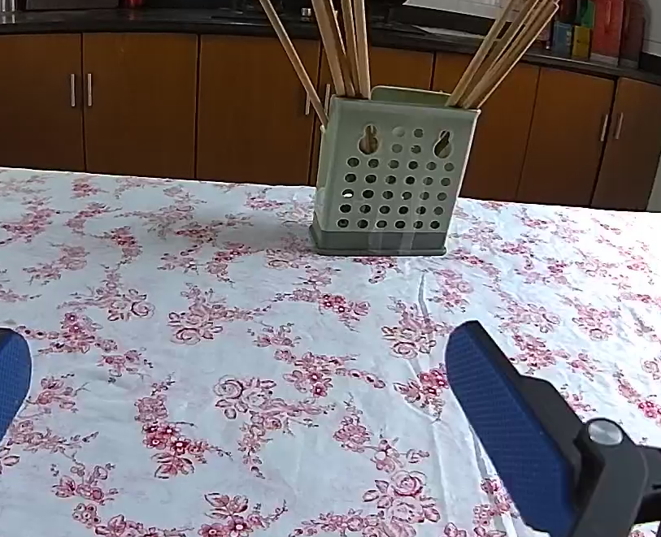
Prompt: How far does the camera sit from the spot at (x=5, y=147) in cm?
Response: 140cm

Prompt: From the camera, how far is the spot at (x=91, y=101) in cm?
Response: 138cm

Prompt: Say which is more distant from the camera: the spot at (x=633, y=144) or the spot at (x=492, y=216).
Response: the spot at (x=633, y=144)

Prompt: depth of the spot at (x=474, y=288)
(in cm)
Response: 42cm

